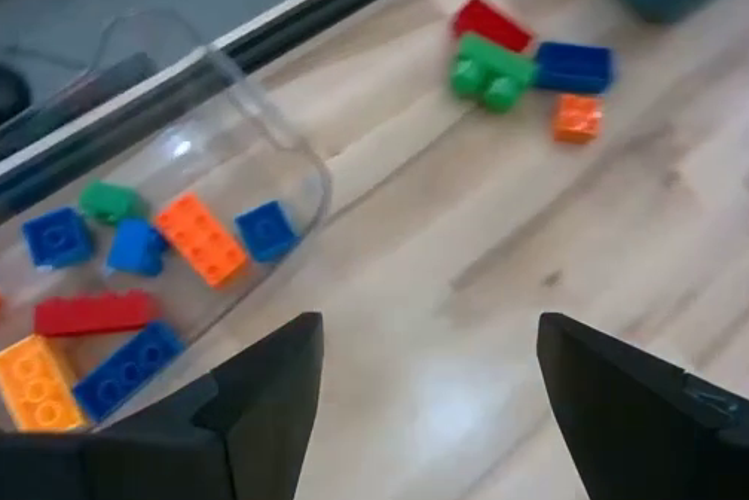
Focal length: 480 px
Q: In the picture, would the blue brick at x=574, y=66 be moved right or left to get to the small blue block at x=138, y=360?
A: Left.
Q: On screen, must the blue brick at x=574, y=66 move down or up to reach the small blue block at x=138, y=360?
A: Down.
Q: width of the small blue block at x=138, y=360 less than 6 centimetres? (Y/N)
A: Y.
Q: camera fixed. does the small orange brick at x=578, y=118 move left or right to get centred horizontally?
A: Left.
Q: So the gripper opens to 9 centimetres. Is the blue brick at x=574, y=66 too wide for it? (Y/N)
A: N.
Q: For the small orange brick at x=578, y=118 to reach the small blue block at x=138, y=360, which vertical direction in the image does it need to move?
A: Down.
